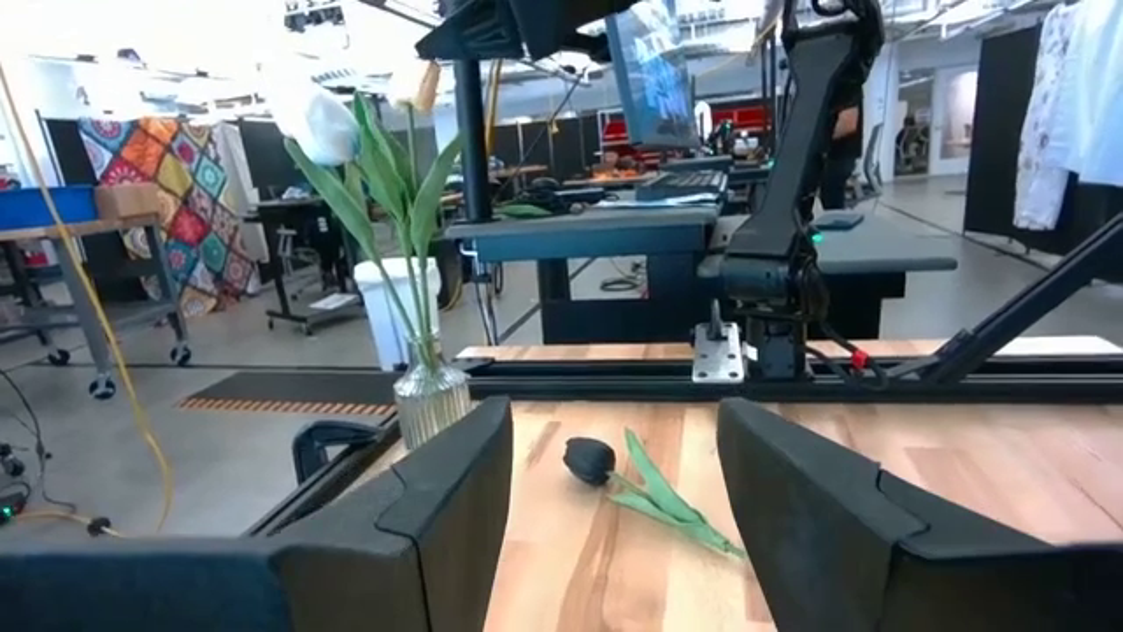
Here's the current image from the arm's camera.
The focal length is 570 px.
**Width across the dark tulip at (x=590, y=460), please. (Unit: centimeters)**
Approximately 4.0 centimeters.

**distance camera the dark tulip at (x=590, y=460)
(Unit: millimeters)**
Approximately 435 millimeters.

